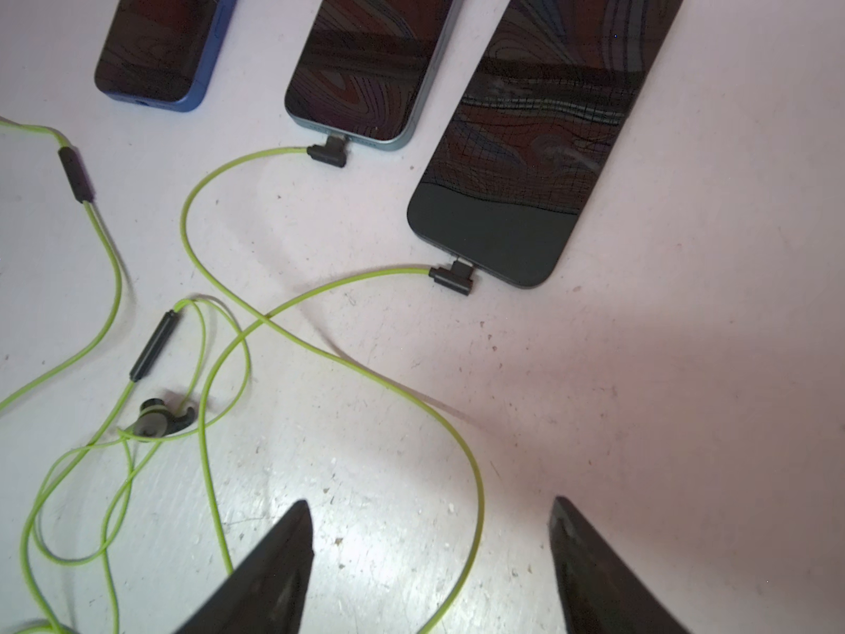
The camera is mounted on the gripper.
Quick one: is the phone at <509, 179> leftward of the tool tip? no
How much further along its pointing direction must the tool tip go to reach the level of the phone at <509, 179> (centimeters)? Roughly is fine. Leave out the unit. 11
